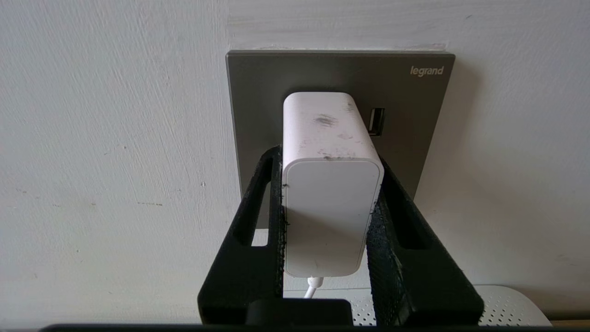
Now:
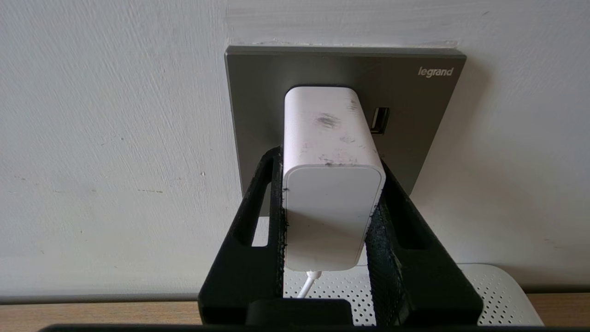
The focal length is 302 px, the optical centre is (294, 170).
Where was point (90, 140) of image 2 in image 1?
[93, 150]
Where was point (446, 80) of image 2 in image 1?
[437, 78]
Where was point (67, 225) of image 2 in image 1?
[63, 244]
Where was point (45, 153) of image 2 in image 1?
[49, 164]
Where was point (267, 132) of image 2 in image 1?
[266, 136]
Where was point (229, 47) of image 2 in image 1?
[230, 51]
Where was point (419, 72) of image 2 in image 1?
[411, 71]
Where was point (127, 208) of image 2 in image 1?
[126, 223]
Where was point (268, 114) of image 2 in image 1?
[267, 117]
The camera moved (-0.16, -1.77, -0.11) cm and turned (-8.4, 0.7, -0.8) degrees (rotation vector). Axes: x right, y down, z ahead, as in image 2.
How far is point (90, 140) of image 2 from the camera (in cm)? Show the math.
In image 1: (93, 150)
Lens distortion: small
With the camera's turn undone = (93, 150) rotated by (8.4, -0.7, 0.8) degrees = (84, 101)
Shift in y = 101 − 140 = -39 px
Pixels from centre = 101 − 170 = -69 px
Depth = (focal length × move down − pixels from centre × move ahead) / shift = (302 × (-1.77) − (-69) × (-0.11)) / (-39) = (-534.54 − 7.59) / (-39) = -542.13 / (-39) = 13.9 cm
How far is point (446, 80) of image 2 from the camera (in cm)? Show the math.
In image 1: (437, 78)
Lens distortion: small
With the camera's turn undone = (437, 78) rotated by (8.4, -0.7, 0.8) degrees = (442, 30)
Shift in y = 30 − 80 = -50 px
Pixels from centre = 30 − 170 = -140 px
Depth = (focal length × move down − pixels from centre × move ahead) / shift = (302 × (-1.77) − (-140) × (-0.11)) / (-50) = (-534.54 − 15.4) / (-50) = -549.94 / (-50) = 11.0 cm
